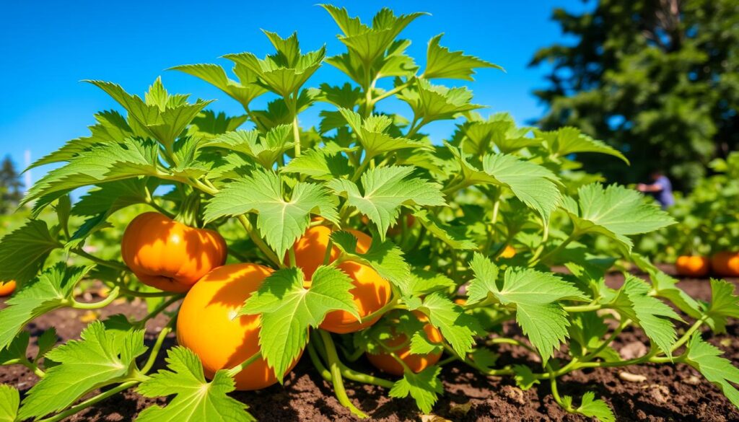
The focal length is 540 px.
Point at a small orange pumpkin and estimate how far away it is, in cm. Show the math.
Pixel: (170, 252)
Edge pixels: (120, 243), (224, 261)
Size in pixels = sqrt((224 - 120)**2 + (261 - 243)**2) = 106 px
True size ~ 21.0 cm
Depth = focal length * true size / size in pixels = 540 * 21.0 / 106 = 107.0 cm
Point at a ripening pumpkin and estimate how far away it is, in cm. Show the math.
Pixel: (223, 323)
Edge pixels: (216, 268), (241, 389)
Size in pixels = sqrt((241 - 216)**2 + (389 - 268)**2) = 124 px
True size ~ 22.7 cm
Depth = focal length * true size / size in pixels = 540 * 22.7 / 124 = 98.9 cm
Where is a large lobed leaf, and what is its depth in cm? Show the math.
Pixel: (274, 206)
Edge pixels: (211, 200), (338, 215)
Size in pixels = sqrt((338 - 211)**2 + (215 - 200)**2) = 128 px
True size ~ 19.8 cm
Depth = focal length * true size / size in pixels = 540 * 19.8 / 128 = 83.5 cm
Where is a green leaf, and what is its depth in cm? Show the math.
Pixel: (98, 169)
Edge pixels: (23, 199), (157, 148)
Size in pixels = sqrt((157 - 23)**2 + (199 - 148)**2) = 143 px
True size ~ 23.4 cm
Depth = focal length * true size / size in pixels = 540 * 23.4 / 143 = 88.4 cm
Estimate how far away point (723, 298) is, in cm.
120.1
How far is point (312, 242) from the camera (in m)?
1.06
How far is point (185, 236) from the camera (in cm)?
107.6
